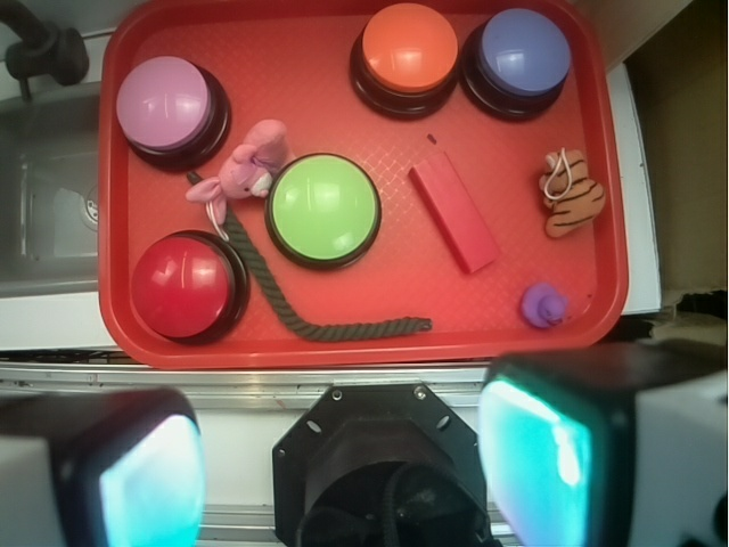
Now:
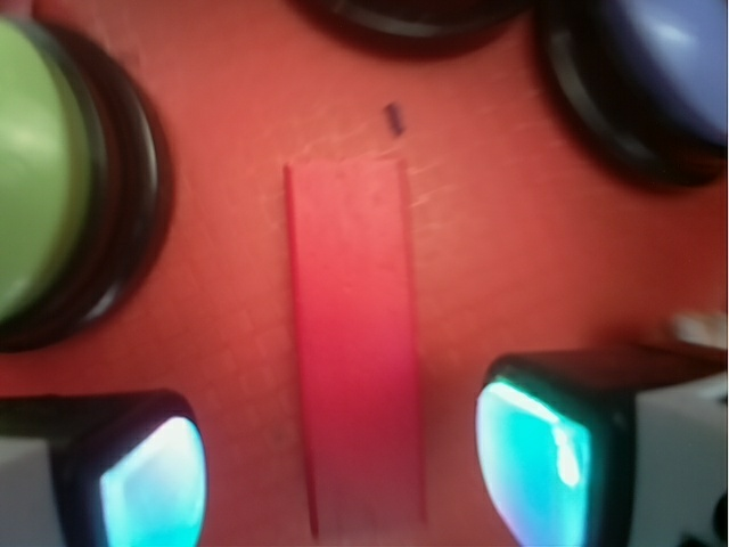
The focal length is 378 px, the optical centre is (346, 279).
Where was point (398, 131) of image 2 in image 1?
[434, 142]
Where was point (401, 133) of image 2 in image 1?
[436, 142]
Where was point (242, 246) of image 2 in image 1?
[403, 202]
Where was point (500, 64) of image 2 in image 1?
[457, 102]
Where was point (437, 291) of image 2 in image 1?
[472, 187]
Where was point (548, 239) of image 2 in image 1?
[501, 153]
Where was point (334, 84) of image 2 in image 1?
[406, 137]
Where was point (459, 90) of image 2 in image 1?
[447, 118]
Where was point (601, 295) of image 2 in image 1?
[529, 163]
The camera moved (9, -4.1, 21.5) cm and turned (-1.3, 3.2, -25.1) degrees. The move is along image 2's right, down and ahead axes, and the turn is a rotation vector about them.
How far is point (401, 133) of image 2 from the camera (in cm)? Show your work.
Match in image 1: (436, 142)
Lens distortion: small
Without the rotation = (436, 142) rotated by (1.3, -3.2, 25.1) degrees = (466, 181)
Parallax in x = 466 - 401 = 65 px
Pixels from centre = 466 - 346 = 120 px
Depth = (focal length · move right - pixels from centre · move ahead) / parallax = (378 · 9 - 120 · 21.5) / 65 = (3402 - 2580) / 65 = 822 / 65 = 12.6 cm
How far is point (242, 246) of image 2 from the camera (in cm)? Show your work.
Match in image 1: (403, 202)
Lens distortion: small
Without the rotation = (403, 202) rotated by (1.3, -3.2, 25.1) degrees = (411, 221)
Parallax in x = 411 - 242 = 169 px
Pixels from centre = 411 - 346 = 65 px
Depth = (focal length · move right - pixels from centre · move ahead) / parallax = (378 · 9 - 65 · 21.5) / 169 = (3402 - 1397.5) / 169 = 2004.5 / 169 = 11.9 cm
